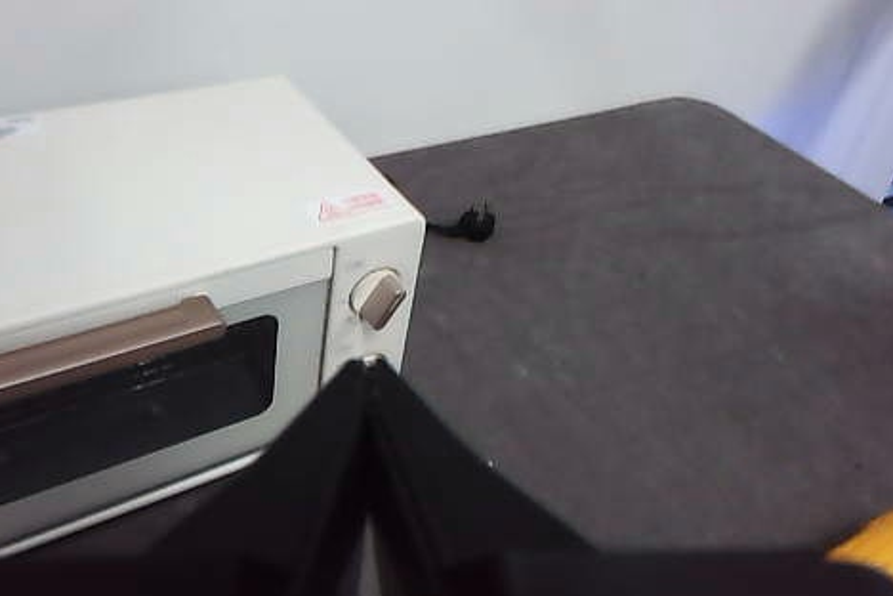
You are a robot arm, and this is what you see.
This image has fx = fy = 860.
Query: In image terms, is the cream-white Toshiba toaster oven near (63, 234) left of the end effector?
Result: Yes.
Query: If we only count the gripper's forward direction, how far is the cream-white Toshiba toaster oven near (63, 234) from the fingertips?
Result: Around 34.4 cm.
